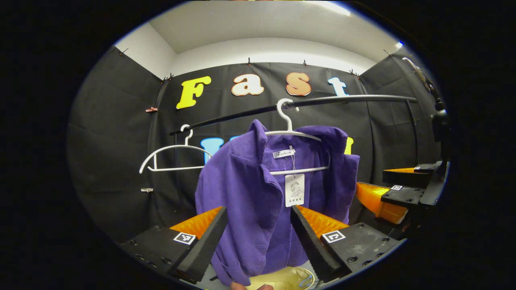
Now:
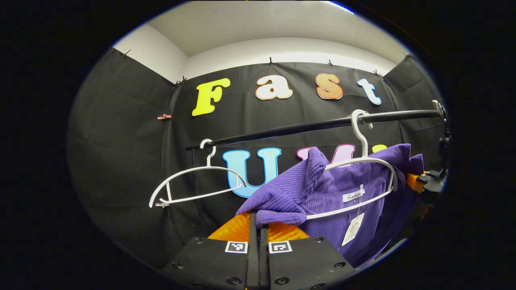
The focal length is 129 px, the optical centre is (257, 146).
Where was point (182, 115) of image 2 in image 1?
[167, 108]
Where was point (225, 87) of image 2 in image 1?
[207, 84]
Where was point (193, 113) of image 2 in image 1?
[177, 107]
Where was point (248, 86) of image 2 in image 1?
[226, 83]
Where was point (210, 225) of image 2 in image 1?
[189, 209]
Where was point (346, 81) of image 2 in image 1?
[316, 79]
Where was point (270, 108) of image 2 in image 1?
[243, 102]
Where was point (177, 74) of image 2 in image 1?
[165, 71]
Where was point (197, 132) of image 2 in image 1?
[180, 123]
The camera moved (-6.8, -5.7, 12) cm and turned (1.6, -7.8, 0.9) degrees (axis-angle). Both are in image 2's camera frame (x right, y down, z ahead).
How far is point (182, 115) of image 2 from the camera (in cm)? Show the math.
Same point in image 1: (167, 108)
Lens distortion: too large to triangulate
Depth ≈ 81.7 cm
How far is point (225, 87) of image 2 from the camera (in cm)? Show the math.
Same point in image 1: (207, 84)
Lens distortion: too large to triangulate
Depth ≈ 79.8 cm
